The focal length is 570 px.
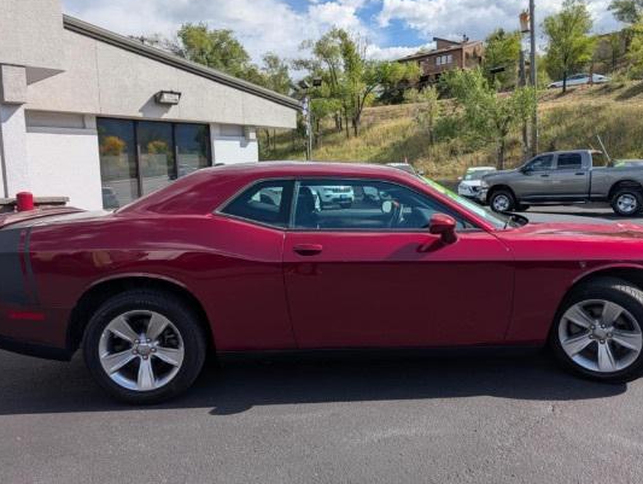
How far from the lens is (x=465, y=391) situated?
3793 millimetres

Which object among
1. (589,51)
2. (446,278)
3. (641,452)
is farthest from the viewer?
(589,51)

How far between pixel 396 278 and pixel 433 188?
0.71m

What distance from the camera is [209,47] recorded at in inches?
2051

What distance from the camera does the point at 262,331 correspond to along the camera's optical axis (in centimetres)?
373

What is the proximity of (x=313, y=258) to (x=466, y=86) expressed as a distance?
3001cm

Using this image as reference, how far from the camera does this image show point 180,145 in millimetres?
13822

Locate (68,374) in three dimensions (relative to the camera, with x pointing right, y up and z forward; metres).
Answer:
(-1.97, -1.03, 4.44)

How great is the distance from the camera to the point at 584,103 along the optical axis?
122ft

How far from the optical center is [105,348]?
3728 millimetres

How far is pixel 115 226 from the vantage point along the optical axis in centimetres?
379

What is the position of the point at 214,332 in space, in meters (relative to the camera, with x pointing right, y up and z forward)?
(-0.71, -0.60, 3.74)

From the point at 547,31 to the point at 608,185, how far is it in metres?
42.0

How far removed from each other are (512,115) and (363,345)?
2768 cm

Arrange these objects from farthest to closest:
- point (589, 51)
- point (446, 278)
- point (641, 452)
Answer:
point (589, 51)
point (446, 278)
point (641, 452)

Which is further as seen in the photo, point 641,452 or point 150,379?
point 150,379

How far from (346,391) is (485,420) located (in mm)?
961

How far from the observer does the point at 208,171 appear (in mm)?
4031

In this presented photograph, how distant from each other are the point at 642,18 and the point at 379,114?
902 inches

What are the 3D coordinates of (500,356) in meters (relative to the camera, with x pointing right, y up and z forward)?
(1.23, -0.79, 3.83)

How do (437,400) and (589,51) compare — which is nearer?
(437,400)

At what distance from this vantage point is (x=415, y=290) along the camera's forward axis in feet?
12.0

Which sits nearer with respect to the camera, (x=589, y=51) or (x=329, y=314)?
(x=329, y=314)
